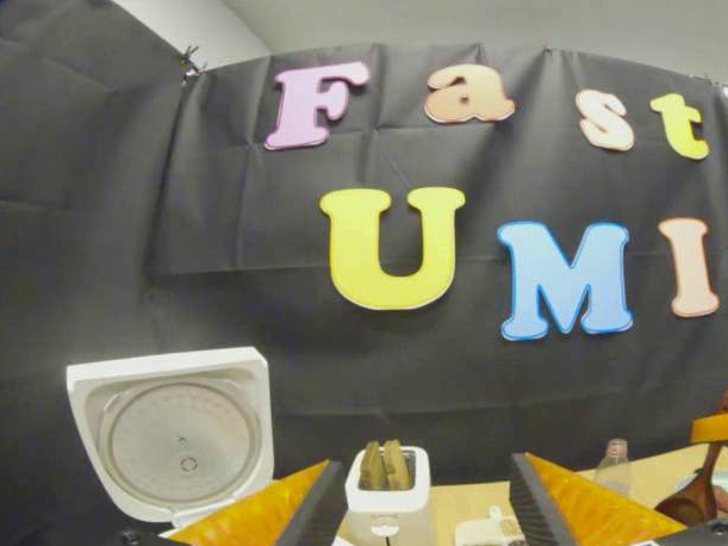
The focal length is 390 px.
pixel (722, 311) camera depth = 68.6cm.
pixel (106, 380) range from camera = 31.7cm.
pixel (174, 326) depth from viewpoint = 94.4cm.
proximity winner pixel (459, 118) vs pixel (417, 510) = Pixel (417, 510).
pixel (483, 394) z-depth = 82.7cm.
lens-to-pixel (695, 450) distance = 61.7cm.
pixel (417, 510) / pixel (459, 118) distance = 101.8cm.
